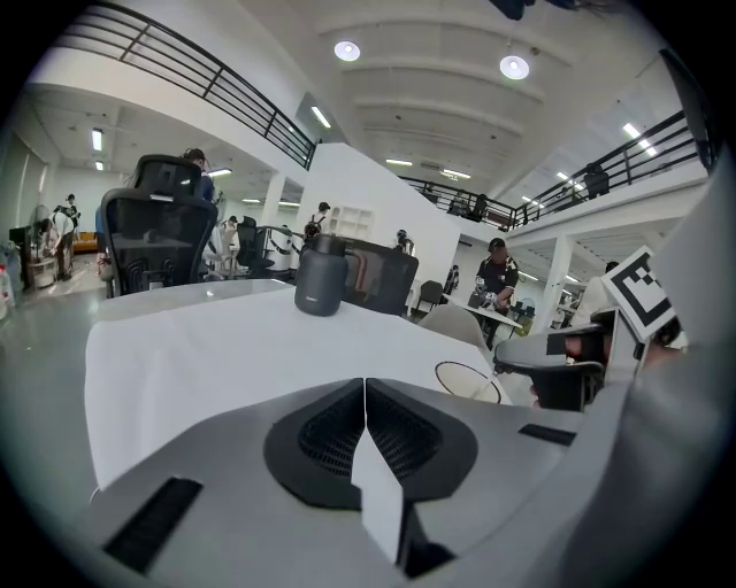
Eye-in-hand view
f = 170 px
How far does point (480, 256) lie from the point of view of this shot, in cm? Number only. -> 426
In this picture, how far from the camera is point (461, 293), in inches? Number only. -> 177
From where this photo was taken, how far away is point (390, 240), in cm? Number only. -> 352
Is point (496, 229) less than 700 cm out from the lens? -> yes
